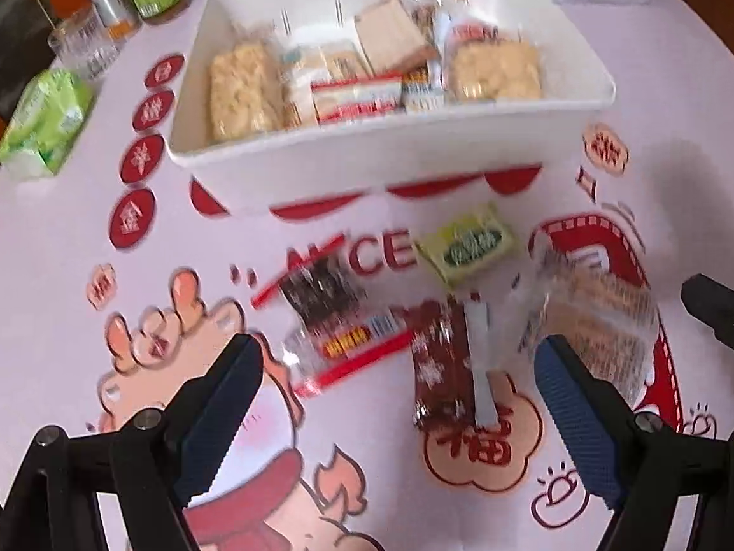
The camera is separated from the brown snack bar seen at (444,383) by 227mm.
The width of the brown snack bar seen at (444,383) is 35mm.
